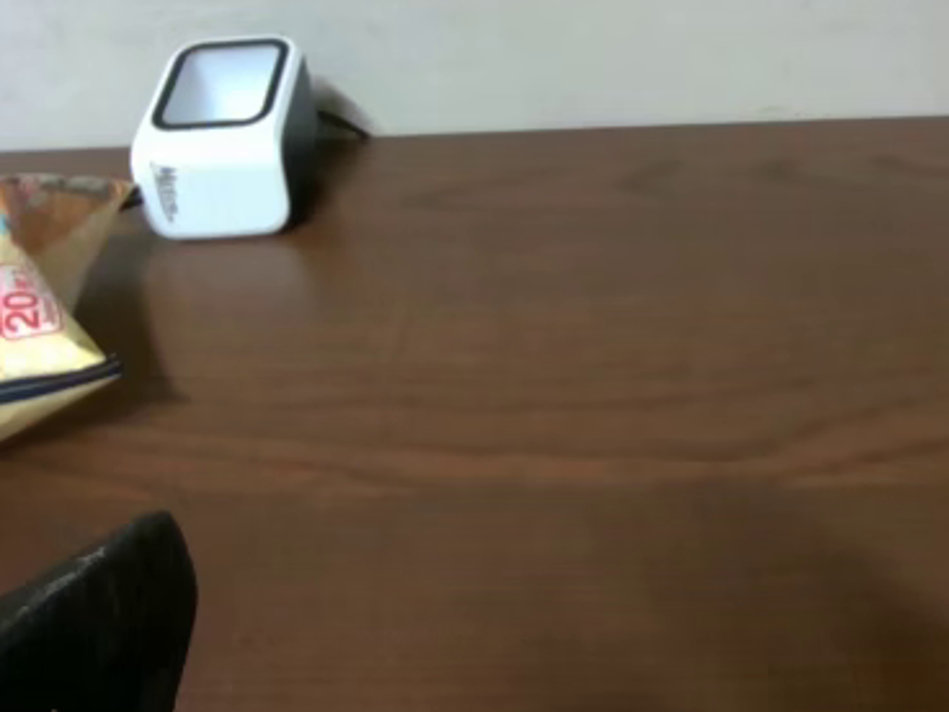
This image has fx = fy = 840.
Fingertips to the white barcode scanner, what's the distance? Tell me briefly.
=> Close to 44.0 cm.
